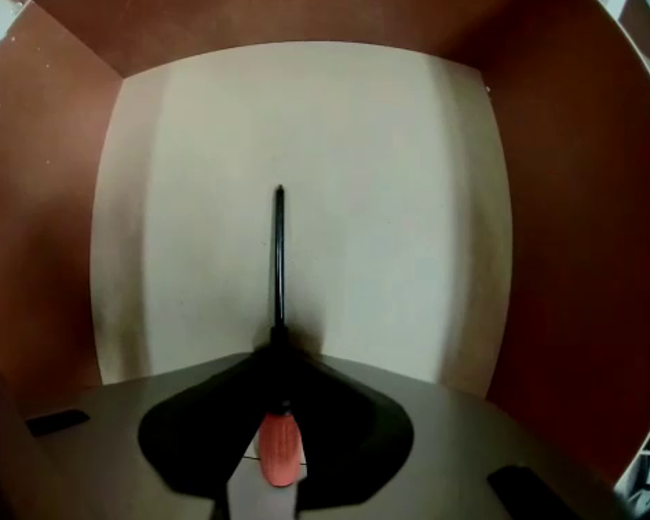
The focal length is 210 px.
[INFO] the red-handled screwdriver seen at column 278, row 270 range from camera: 10.6 centimetres
